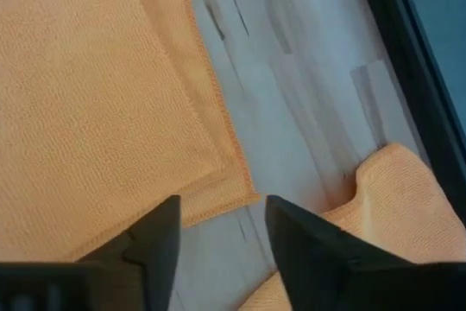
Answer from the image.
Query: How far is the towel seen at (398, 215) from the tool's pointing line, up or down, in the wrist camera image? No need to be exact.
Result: 0.06 metres down relative to the gripper axis.
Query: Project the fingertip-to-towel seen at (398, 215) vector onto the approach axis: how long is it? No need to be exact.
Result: The towel seen at (398, 215) is 0.09 metres ahead.
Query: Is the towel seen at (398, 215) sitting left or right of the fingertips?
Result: My answer: right.
